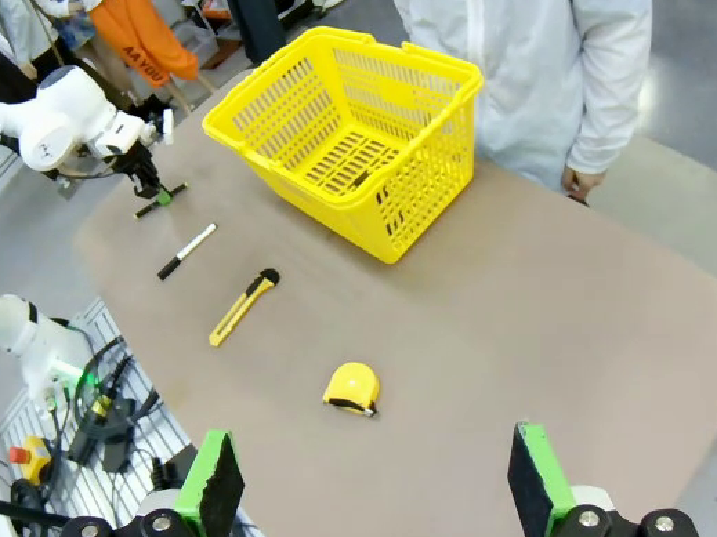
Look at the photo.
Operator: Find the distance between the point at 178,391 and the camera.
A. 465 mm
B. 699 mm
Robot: B
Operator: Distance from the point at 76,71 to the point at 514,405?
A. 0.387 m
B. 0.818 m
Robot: B
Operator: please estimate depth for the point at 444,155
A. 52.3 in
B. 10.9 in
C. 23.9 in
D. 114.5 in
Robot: C
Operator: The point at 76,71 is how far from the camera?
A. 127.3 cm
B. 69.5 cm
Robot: B
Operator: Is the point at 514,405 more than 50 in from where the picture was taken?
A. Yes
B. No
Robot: B
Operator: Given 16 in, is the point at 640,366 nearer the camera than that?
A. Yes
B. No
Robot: B
